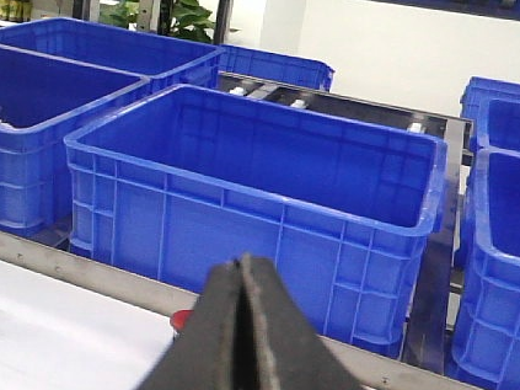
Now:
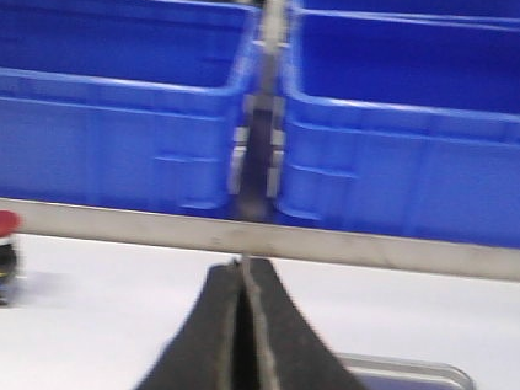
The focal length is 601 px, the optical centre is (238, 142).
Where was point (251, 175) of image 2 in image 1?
[425, 314]
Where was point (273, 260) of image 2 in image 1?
out of view
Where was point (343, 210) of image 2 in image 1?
out of view
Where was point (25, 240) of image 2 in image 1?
hidden
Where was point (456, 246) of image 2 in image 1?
out of view
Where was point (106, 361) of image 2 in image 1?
out of view
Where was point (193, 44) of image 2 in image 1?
[375, 167]
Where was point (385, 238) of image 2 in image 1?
out of view
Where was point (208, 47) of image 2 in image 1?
[389, 171]
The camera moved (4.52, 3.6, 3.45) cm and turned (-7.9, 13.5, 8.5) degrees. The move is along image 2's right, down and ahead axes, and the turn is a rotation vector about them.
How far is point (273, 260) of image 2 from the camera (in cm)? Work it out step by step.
In image 1: out of view, so can't triangulate
Depth ~ 60.0 cm
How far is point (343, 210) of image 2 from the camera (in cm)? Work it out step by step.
In image 1: out of view, so can't triangulate
Depth ~ 59.2 cm
